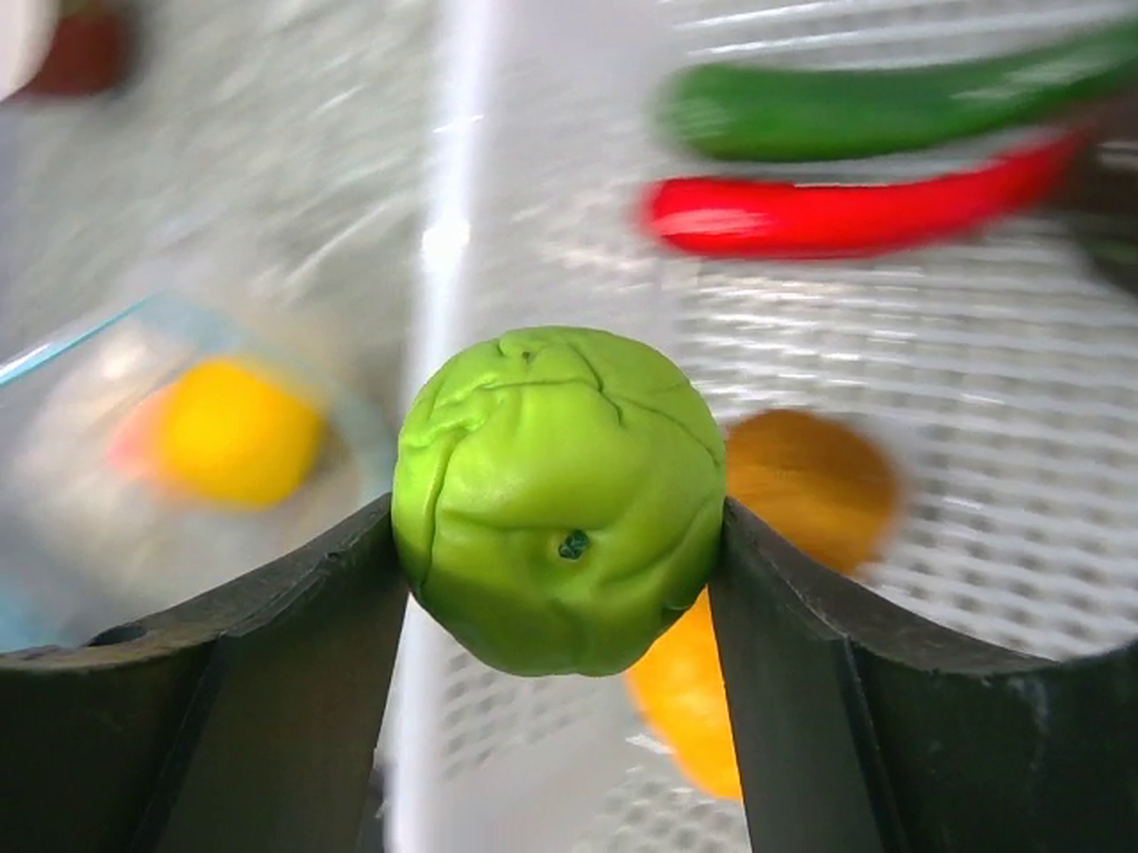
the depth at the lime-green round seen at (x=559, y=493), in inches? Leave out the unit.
4.3

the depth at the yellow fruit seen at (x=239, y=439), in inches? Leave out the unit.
13.3

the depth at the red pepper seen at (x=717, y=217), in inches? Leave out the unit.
9.6

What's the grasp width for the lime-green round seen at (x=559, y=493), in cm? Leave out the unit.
5.7

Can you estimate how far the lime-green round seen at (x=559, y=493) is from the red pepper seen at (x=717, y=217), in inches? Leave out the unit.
6.5

